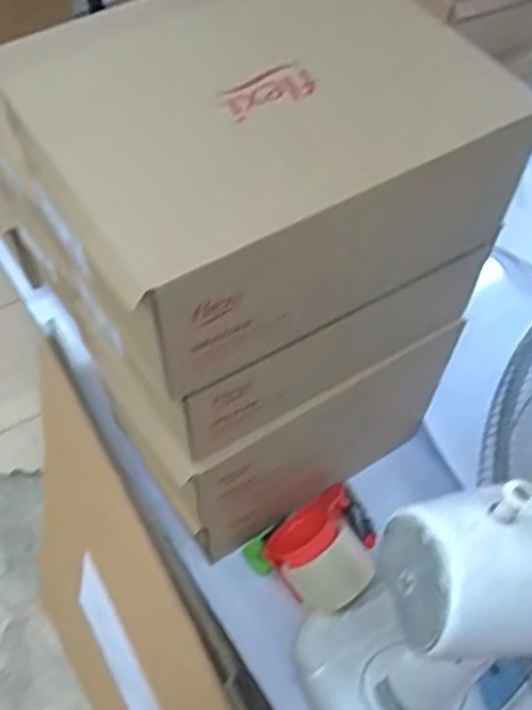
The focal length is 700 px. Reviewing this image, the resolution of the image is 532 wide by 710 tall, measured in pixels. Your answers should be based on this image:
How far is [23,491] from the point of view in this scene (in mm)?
1671

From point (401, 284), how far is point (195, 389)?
205 mm

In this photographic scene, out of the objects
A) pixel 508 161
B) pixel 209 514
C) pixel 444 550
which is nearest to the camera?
pixel 444 550

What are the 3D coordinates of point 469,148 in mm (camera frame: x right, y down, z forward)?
(146, -148, 529)

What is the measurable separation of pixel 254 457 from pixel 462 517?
0.31 meters

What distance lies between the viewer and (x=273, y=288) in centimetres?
51.2

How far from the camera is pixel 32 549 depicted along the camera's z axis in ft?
5.24

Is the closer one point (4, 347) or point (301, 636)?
point (301, 636)

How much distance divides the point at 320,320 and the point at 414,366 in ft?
0.73

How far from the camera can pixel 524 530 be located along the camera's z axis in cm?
42.0

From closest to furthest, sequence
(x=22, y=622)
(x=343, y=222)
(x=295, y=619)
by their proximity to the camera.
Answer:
1. (x=343, y=222)
2. (x=295, y=619)
3. (x=22, y=622)

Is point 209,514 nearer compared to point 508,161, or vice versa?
point 508,161

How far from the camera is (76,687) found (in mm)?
1441

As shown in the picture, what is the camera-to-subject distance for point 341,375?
69.5 centimetres

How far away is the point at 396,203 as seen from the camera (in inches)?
20.67

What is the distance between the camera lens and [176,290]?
45.5cm

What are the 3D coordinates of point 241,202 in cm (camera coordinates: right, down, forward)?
(-2.5, -15.4, 72.6)

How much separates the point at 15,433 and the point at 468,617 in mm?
1601

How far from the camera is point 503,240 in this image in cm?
116.8

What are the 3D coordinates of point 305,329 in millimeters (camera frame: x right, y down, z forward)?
(32, -20, 585)

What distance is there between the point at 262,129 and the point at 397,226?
0.21 meters

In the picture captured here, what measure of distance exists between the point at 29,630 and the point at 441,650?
1344 millimetres

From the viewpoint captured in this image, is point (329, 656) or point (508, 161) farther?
point (329, 656)
